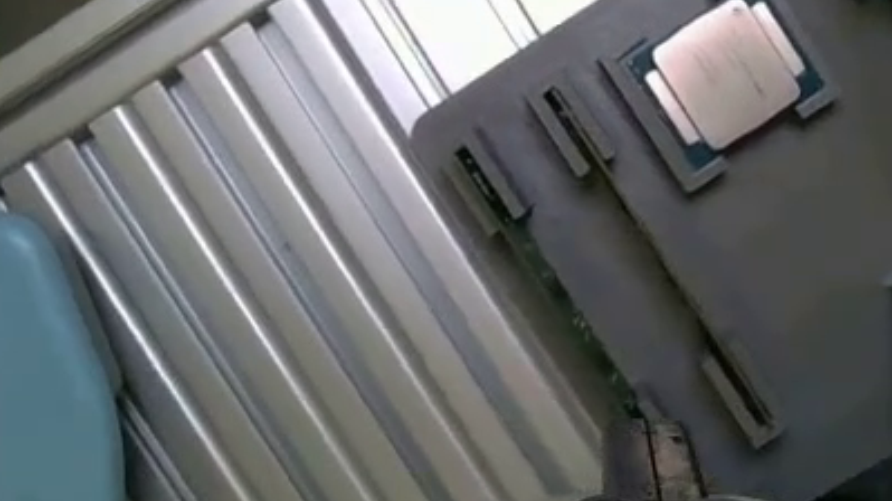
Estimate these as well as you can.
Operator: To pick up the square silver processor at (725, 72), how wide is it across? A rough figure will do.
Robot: Roughly 0.05m.
